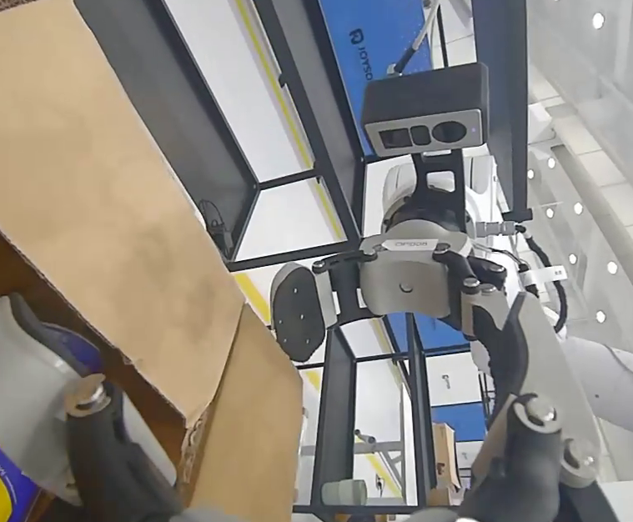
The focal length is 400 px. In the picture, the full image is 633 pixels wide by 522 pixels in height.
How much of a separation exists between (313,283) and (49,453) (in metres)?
0.178

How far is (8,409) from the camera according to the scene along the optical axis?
72mm

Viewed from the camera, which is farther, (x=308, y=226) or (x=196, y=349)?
(x=308, y=226)

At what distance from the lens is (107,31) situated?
770mm

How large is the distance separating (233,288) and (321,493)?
1.191 meters

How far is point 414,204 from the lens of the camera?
0.991 feet

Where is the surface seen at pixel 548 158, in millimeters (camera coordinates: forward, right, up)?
(5645, 3309, 1474)

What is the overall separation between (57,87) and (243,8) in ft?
9.549

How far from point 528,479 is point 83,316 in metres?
0.183

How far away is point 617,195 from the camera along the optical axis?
5169 mm

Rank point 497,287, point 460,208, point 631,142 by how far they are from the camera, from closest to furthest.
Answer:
point 497,287, point 460,208, point 631,142

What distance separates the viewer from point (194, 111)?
3.313 feet

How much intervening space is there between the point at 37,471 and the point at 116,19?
3.155 ft

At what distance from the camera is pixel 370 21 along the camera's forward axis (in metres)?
2.485

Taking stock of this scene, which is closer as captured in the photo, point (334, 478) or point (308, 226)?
point (334, 478)

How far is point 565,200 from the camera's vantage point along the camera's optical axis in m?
5.520

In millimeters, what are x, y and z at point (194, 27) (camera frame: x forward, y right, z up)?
(2212, -666, 1274)

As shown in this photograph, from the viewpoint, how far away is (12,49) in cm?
16.6

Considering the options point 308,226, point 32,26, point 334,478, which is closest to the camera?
point 32,26

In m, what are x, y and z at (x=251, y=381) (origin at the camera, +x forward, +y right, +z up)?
(0.304, -0.050, -0.093)

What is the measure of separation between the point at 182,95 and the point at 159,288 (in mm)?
881

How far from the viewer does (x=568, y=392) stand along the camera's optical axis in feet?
0.304

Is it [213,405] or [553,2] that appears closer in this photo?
[213,405]
